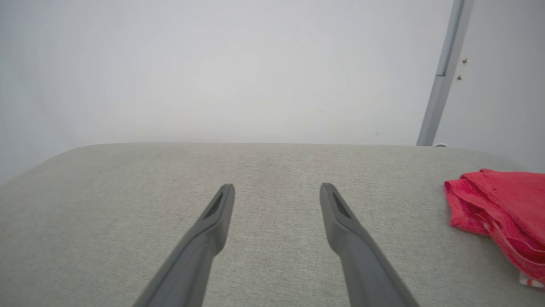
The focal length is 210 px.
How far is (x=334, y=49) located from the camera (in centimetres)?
47.3

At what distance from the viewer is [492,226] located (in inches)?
7.60

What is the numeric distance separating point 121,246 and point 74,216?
12.5 centimetres

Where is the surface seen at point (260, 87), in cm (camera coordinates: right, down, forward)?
(-2.6, -16.0, 52.3)

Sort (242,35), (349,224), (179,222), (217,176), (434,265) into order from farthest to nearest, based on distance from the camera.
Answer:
(242,35), (217,176), (179,222), (434,265), (349,224)

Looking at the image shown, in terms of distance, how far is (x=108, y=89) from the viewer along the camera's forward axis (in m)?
0.561

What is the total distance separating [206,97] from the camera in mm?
547

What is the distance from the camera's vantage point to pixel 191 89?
0.541m

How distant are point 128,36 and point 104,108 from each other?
235 millimetres

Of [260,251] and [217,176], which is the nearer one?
[260,251]

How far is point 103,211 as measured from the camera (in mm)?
297

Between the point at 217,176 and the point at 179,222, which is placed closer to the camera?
the point at 179,222

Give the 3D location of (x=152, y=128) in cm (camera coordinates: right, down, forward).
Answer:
(-35.1, -6.8, 61.4)

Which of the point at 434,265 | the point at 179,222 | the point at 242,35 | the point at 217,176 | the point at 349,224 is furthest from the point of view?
the point at 242,35

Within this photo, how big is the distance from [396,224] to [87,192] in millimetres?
464

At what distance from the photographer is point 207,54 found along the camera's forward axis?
494 mm

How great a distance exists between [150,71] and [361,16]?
0.511 m

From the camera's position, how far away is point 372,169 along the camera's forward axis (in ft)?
1.072

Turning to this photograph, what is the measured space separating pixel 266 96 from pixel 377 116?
0.290 m

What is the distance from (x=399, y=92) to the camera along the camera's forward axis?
19.75 inches

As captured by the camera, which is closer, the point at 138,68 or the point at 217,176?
the point at 217,176

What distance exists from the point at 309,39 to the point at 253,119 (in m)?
0.234

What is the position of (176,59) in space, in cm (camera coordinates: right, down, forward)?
(-23.0, -22.4, 50.5)
